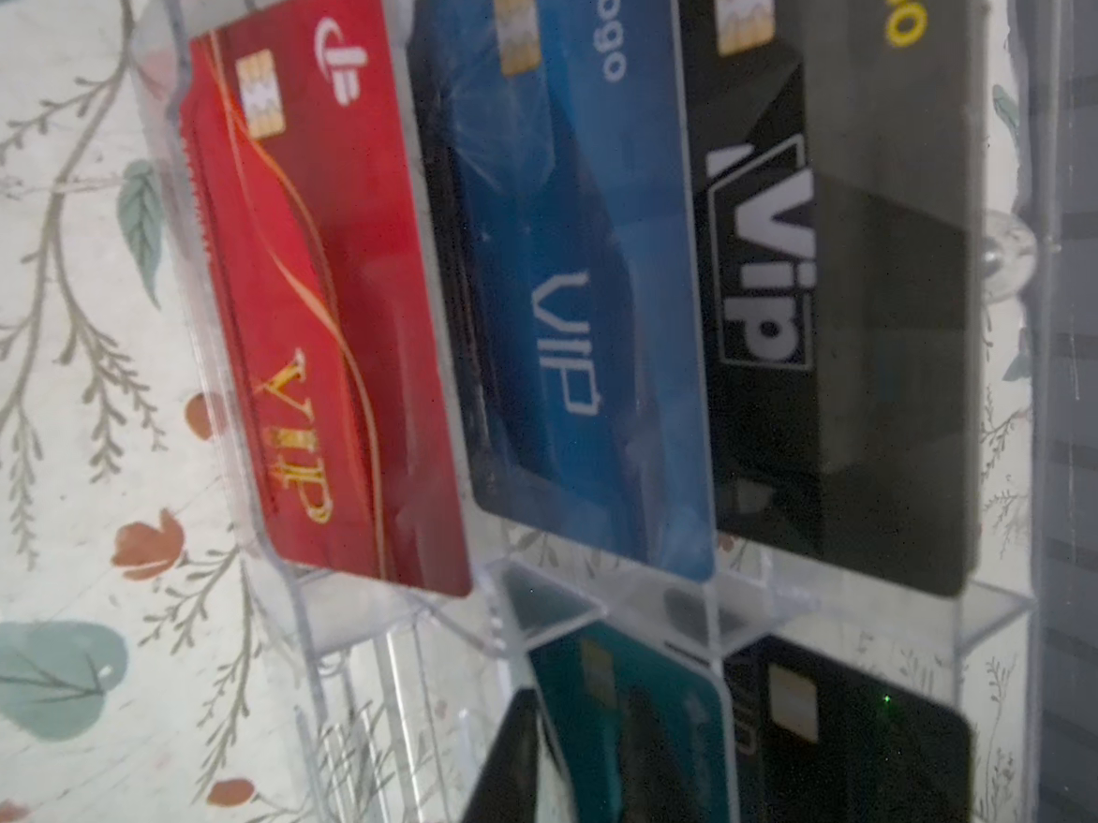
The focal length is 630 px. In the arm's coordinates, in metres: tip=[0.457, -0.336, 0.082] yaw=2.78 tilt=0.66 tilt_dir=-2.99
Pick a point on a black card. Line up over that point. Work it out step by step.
Black card: at (846, 192)
Where the gripper would land: (417, 563)
Gap right in the image ~ 0.028 m
Gap up in the image ~ 0.073 m
Image right, in the arm's axes = (cos(yaw), sin(yaw)) = (cos(2.78), sin(2.78)) = (-0.935, 0.354)
Image up, in the arm's axes = (-sin(yaw), cos(yaw)) = (-0.354, -0.935)
Move = gap right * image right + gap up * image up = 0.028 * (-0.935, 0.354) + 0.073 * (-0.354, -0.935) = (-0.052, -0.058) m
Goal = tip + move = (0.457, -0.336) + (-0.052, -0.058) = (0.405, -0.394) m
Length of the move = sqrt((-0.052)**2 + (-0.058)**2) = 0.078 m
Lined up before the move (within 0.02 m)? 0.078 >= 0.02, so no
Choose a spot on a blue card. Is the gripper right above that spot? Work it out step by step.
Blue card: at (580, 222)
Where the gripper would land: (417, 563)
Gap right in the image ~ 0.005 m
Gap up in the image ~ 0.070 m
Image right, in the arm's axes = (cos(yaw), sin(yaw)) = (cos(2.78), sin(2.78)) = (-0.935, 0.354)
Image up, in the arm's axes = (-sin(yaw), cos(yaw)) = (-0.354, -0.935)
Move = gap right * image right + gap up * image up = 0.005 * (-0.935, 0.354) + 0.070 * (-0.354, -0.935) = (-0.029, -0.064) m
Goal = tip + move = (0.457, -0.336) + (-0.029, -0.064) = (0.428, -0.400) m
Length of the move = sqrt((-0.029)**2 + (-0.064)**2) = 0.070 m
Lined up (within 0.02 m)? 0.070 >= 0.02, so no
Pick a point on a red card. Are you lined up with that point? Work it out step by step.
Red card: at (340, 270)
Where the gripper would land: (417, 563)
Gap right in the image ~ -0.022 m
Gap up in the image ~ 0.063 m
Image right, in the arm's axes = (cos(yaw), sin(yaw)) = (cos(2.78), sin(2.78)) = (-0.935, 0.354)
Image up, in the arm's axes = (-sin(yaw), cos(yaw)) = (-0.354, -0.935)
Move = gap right * image right + gap up * image up = -0.022 * (-0.935, 0.354) + 0.063 * (-0.354, -0.935) = (-0.002, -0.067) m
Goal = tip + move = (0.457, -0.336) + (-0.002, -0.067) = (0.455, -0.403) m
Length of the move = sqrt((-0.002)**2 + (-0.067)**2) = 0.067 m
Lined up (within 0.02 m)? 0.067 >= 0.02, so no
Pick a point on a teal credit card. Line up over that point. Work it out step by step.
Teal credit card: at (659, 667)
Where the gripper would land: (417, 563)
Gap right in the image ~ 0.015 m
Gap up in the image ~ 0.006 m (as if seen from straight overhead; perspective puts the point's pixel below the landing spot)
Image right, in the arm's axes = (cos(yaw), sin(yaw)) = (cos(2.78), sin(2.78)) = (-0.935, 0.354)
Image up, in the arm's axes = (-sin(yaw), cos(yaw)) = (-0.354, -0.935)
Move = gap right * image right + gap up * image up = 0.015 * (-0.935, 0.354) + 0.006 * (-0.354, -0.935) = (-0.016, 0.000) m
Goal = tip + move = (0.457, -0.336) + (-0.016, 0.000) = (0.441, -0.336) m
Length of the move = sqrt((-0.016)**2 + 0.000**2) = 0.016 m
Lined up before the move (within 0.02 m)? 0.016 < 0.02, so yes
